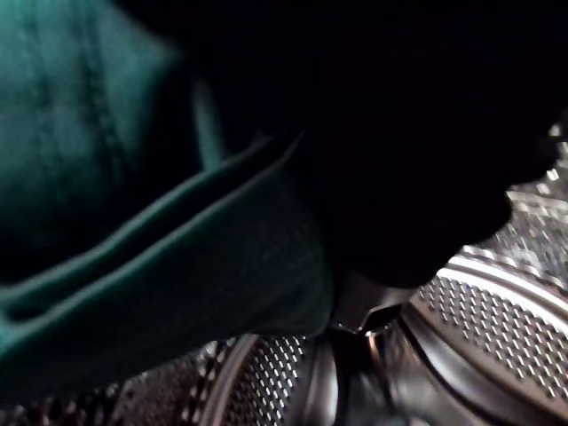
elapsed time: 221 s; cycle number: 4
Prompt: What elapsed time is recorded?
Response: 221 s

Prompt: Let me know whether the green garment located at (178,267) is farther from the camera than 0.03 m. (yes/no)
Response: Yes

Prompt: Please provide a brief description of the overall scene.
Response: The photograph is a close, dimly lit view in which teal-green fabric with visible seams fills the left side, and a very dark mass occupies the upper centre and right. Shiny metal with many perforations is visible along the bottom and at the right.

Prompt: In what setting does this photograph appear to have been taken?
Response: Inside a perforated metal drum

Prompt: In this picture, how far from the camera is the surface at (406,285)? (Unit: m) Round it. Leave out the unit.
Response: 0.08

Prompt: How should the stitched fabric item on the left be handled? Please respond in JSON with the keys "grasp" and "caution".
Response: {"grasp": "Pinch a raised fold of the fabric and lift it slowly", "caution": "Avoid snagging the fabric or pulling other items along with it"}

